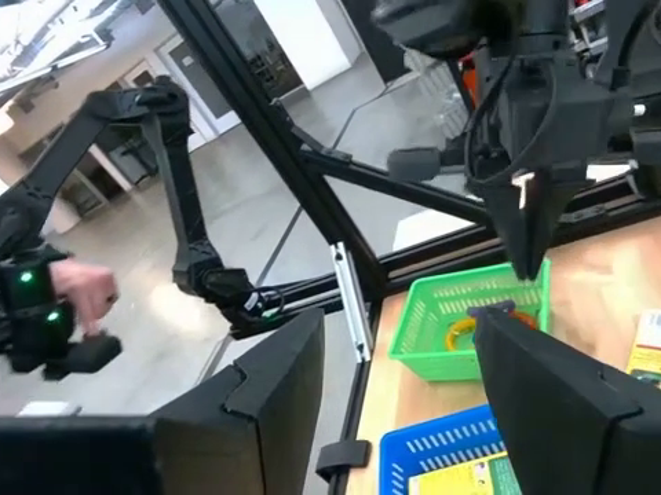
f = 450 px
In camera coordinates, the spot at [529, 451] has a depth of 0.078 m.
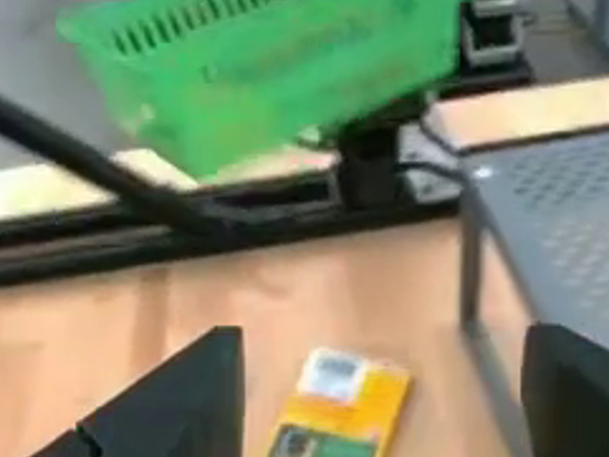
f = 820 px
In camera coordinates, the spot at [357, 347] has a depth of 0.567 m.
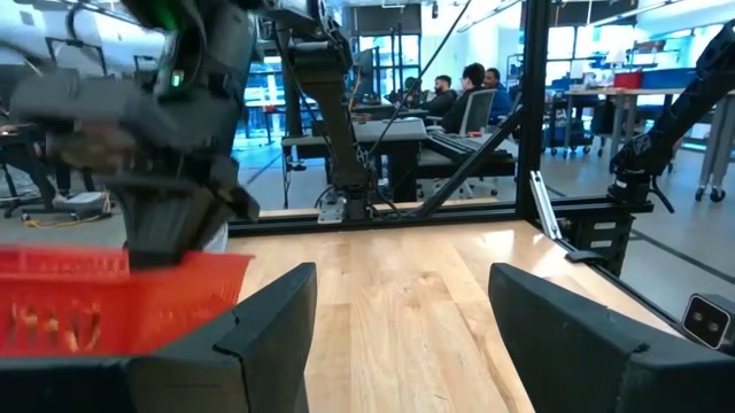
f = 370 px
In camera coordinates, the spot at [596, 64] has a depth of 4.763 m.
